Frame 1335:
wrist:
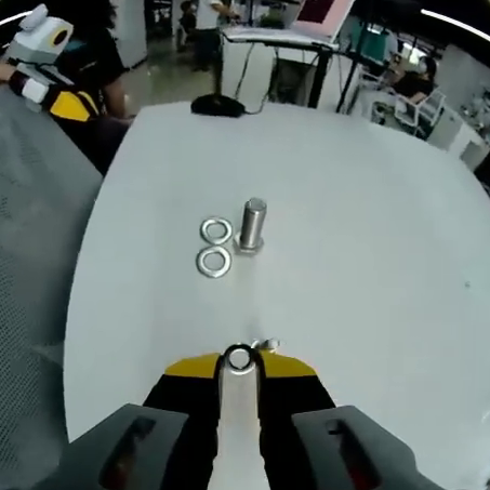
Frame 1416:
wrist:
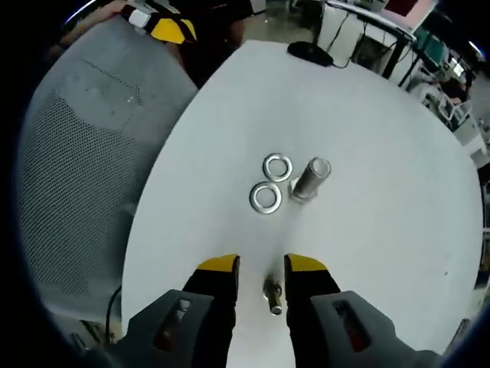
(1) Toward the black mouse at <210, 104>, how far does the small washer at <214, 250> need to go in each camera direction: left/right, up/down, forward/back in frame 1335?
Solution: left: 2.5 cm, up: 29.0 cm, forward: 14.0 cm
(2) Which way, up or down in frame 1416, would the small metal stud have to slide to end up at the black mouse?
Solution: up
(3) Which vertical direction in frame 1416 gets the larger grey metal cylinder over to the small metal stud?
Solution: down
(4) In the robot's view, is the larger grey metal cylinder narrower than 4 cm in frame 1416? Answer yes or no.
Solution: yes
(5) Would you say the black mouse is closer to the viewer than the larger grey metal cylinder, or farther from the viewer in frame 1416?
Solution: farther
